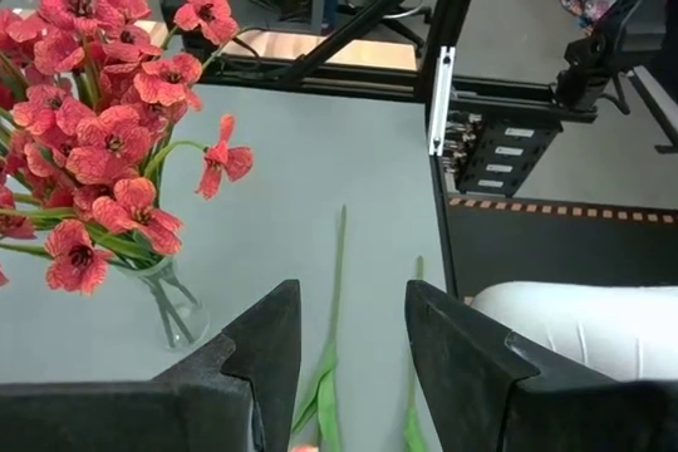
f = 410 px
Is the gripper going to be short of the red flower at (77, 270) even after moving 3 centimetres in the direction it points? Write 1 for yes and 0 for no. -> 1
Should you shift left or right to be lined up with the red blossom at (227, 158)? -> For the red blossom at (227, 158), it's left.
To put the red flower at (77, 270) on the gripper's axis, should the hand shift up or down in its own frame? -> It's down.
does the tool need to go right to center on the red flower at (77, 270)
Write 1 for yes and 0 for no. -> 0
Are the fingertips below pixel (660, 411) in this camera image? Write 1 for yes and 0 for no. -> 0.
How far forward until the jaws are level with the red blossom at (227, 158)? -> 8.2 centimetres ahead.
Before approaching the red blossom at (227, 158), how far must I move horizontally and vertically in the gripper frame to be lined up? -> Shift 4.9 centimetres left and 2.4 centimetres up.
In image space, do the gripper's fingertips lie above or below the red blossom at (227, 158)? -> The gripper's fingertips appear below the red blossom at (227, 158) in the picture.
